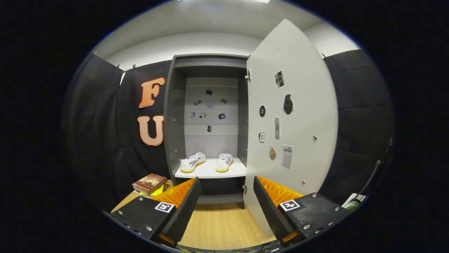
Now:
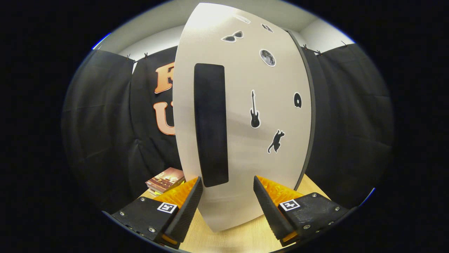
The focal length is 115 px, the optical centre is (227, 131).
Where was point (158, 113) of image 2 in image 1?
[141, 126]
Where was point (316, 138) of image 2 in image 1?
hidden
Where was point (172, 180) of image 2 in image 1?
[154, 183]
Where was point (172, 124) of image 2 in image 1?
[153, 136]
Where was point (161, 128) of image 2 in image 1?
[143, 139]
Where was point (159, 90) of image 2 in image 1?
[143, 104]
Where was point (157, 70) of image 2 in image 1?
[142, 84]
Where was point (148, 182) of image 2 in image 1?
[134, 184]
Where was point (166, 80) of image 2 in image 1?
[150, 96]
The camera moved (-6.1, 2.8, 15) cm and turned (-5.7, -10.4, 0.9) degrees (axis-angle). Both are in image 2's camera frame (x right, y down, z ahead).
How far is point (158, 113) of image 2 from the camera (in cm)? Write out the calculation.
In image 1: (141, 126)
Lens distortion: too large to triangulate
Estimated depth ≈ 80.3 cm
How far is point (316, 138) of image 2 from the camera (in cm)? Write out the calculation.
In image 1: hidden, so can't triangulate
Estimated depth ≈ 76.8 cm
